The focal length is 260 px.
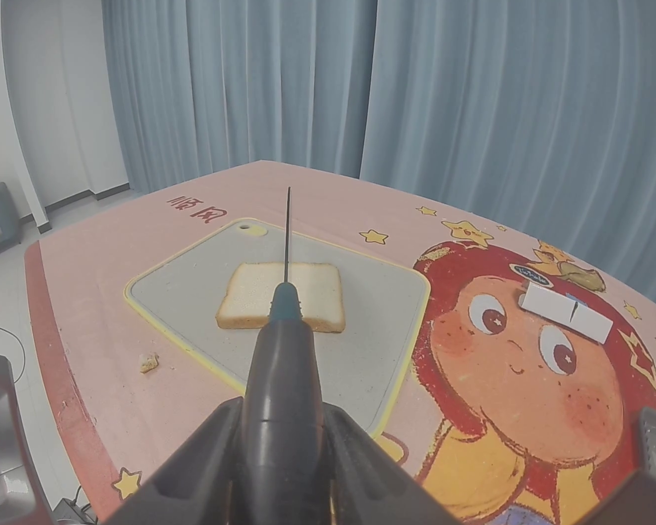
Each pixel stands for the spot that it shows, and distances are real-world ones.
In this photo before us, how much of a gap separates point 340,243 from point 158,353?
0.229 meters

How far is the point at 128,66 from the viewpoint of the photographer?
159.5 cm

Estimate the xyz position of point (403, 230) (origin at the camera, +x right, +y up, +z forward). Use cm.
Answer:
(10.7, 4.5, 36.6)

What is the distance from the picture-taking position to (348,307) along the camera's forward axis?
0.222m

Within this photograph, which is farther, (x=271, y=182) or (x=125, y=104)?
(x=125, y=104)

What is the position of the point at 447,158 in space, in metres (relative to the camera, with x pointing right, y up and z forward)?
(0.447, 0.378, 0.896)

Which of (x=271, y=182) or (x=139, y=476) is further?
(x=271, y=182)

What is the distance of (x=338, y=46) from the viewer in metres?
0.836

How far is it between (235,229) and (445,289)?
0.259 meters

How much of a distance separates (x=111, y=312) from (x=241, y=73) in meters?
1.439

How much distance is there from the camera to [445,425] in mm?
144

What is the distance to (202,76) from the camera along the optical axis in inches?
49.38

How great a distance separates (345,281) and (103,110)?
3565 mm

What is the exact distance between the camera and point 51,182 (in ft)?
6.378

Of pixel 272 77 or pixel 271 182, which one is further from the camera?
pixel 272 77

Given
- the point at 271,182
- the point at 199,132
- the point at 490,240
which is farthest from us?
the point at 199,132

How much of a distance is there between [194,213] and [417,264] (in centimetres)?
32.4

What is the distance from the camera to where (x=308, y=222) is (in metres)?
0.356

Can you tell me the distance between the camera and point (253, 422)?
62mm

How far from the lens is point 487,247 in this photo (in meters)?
0.354

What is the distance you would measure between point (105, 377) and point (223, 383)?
92 millimetres

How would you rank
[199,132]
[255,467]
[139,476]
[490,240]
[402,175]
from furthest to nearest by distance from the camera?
[199,132] → [402,175] → [490,240] → [139,476] → [255,467]

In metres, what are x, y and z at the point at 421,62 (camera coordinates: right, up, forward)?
(0.346, 0.684, 0.754)
